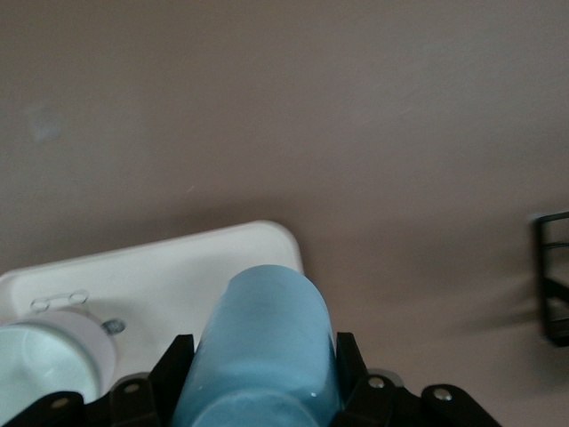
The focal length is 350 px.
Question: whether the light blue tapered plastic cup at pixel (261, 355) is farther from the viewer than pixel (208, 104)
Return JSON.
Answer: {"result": false}

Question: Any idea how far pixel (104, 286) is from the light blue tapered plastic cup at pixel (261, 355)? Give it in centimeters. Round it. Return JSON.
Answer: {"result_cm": 28}

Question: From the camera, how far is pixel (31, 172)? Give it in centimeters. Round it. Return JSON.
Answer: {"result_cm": 32}

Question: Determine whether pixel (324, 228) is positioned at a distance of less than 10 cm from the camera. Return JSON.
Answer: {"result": false}

